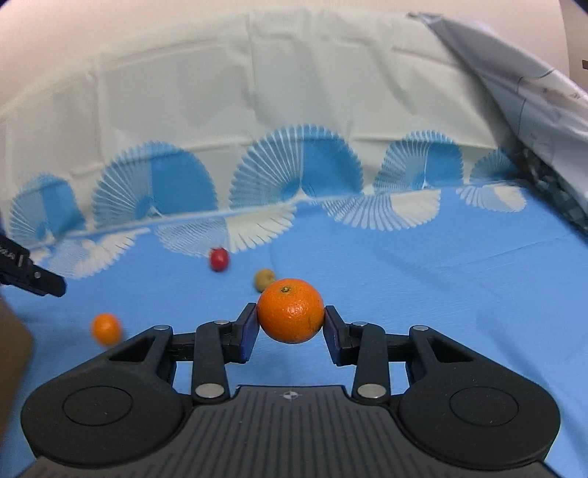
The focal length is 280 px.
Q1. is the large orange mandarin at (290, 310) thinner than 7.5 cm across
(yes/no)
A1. yes

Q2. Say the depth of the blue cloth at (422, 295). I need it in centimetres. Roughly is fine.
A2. About 30 cm.

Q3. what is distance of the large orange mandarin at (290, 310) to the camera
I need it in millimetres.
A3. The depth is 124 mm.

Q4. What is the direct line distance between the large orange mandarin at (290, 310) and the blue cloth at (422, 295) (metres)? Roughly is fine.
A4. Roughly 0.24 m.

